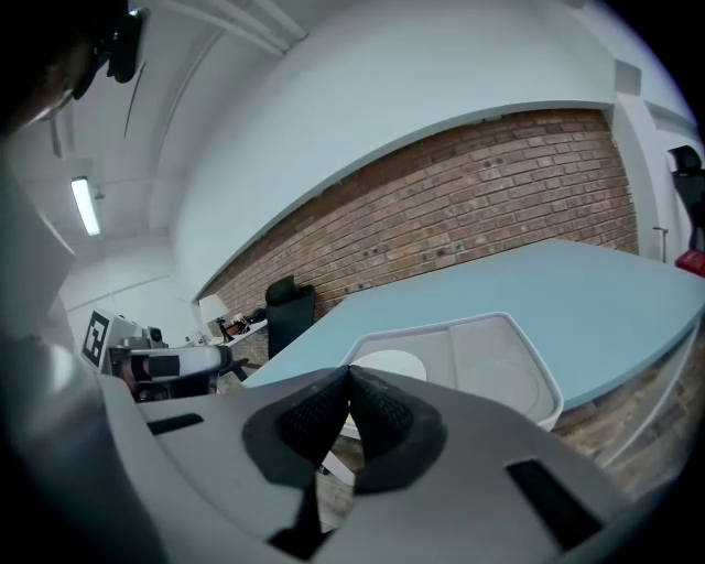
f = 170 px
The depth of point (208, 280) is 181.5 cm.
Along the camera's viewing axis, point (303, 151) is 82.8 cm out.
The camera is separated from point (221, 282) by 193.8 cm.
Between point (421, 181) and point (337, 383), the object deeper in the scene is point (421, 181).
